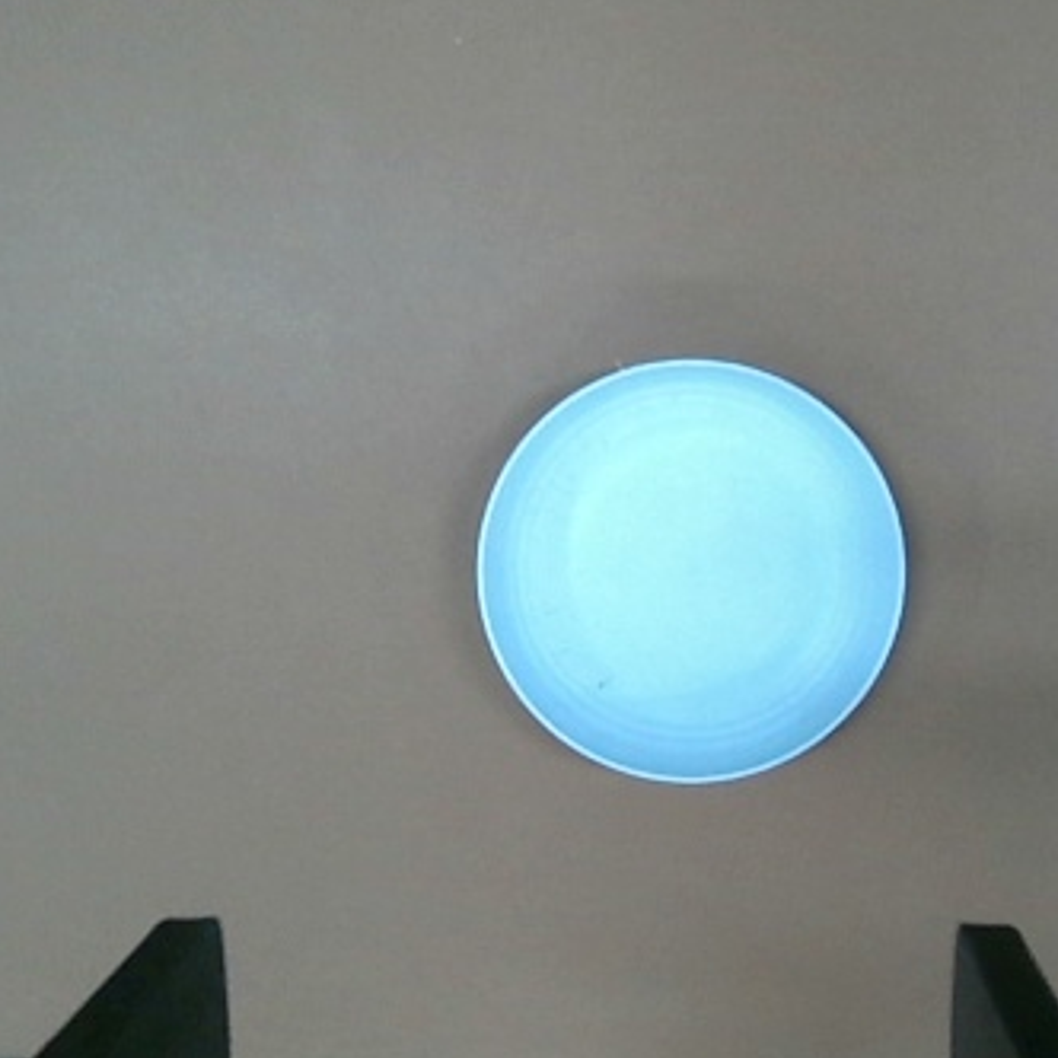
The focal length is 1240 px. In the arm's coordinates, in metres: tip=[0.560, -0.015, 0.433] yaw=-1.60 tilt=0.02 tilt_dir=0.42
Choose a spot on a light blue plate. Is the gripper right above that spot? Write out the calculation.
Light blue plate: at (689, 533)
Where the gripper would land: (654, 597)
Offset right in the picture ≈ 0.017 m
Offset up in the picture ≈ 0.031 m
Picture right, in the arm's axes = (cos(yaw), sin(yaw)) = (cos(-1.60), sin(-1.60)) = (-0.029, -1.000)
Picture up, in the arm's axes = (-sin(yaw), cos(yaw)) = (1.000, -0.029)
Move = offset right * picture right + offset up * picture up = 0.017 * (-0.029, -1.000) + 0.031 * (1.000, -0.029) = (0.031, -0.018) m
New position = tip + move = (0.560, -0.015) + (0.031, -0.018) = (0.591, -0.033) m
Length of the move = sqrt(0.031^2 + (-0.018)^2) = 0.036 m
Lined up (within 0.02 m)? 0.036 >= 0.02, so no
